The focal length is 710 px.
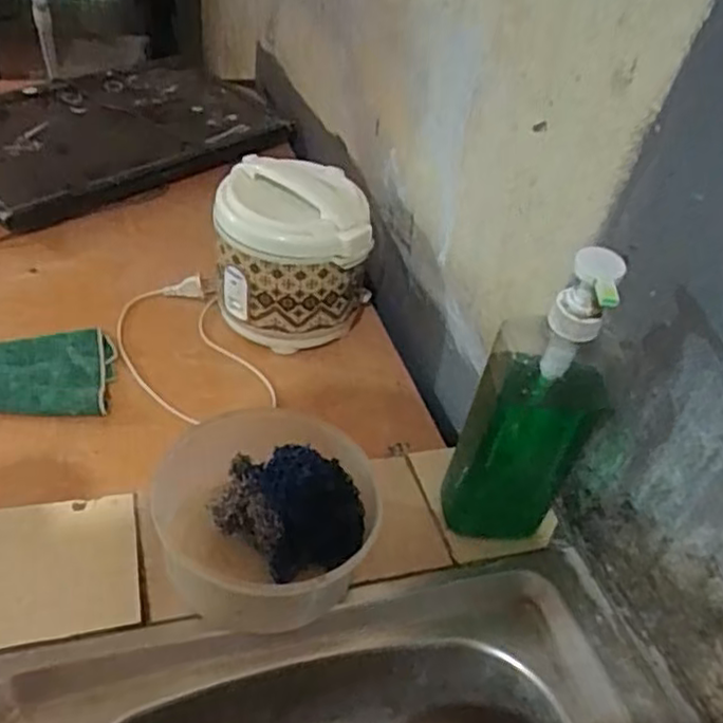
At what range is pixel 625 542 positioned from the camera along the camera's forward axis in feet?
1.912

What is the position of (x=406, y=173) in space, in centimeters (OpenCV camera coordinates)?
(5.9, -24.8, 94.3)

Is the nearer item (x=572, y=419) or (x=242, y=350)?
(x=572, y=419)

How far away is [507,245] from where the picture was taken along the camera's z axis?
2.234ft

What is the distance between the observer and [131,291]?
97.5cm

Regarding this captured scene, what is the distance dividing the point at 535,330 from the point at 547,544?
227 millimetres

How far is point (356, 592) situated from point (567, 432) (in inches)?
8.28

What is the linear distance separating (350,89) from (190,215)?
339 mm

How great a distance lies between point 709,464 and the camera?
48.2 centimetres

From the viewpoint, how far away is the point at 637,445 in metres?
0.549

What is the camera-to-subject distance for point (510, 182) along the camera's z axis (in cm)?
66.4

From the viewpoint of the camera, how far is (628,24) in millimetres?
488

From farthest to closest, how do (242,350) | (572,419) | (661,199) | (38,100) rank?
(38,100)
(242,350)
(572,419)
(661,199)

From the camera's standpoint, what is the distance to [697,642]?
20.22 inches

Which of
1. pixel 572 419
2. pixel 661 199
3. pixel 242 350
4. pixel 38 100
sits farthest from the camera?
pixel 38 100

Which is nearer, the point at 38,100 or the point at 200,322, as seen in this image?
the point at 200,322

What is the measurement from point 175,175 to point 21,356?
18.64 inches

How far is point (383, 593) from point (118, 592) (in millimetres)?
205

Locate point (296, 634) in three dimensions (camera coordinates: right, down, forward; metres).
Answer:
(-0.050, 0.210, 0.548)

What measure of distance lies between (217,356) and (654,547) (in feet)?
1.811

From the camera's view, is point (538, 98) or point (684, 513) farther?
point (538, 98)

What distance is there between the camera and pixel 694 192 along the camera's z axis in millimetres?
466

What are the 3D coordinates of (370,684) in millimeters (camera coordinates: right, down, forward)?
(7, 263, 580)
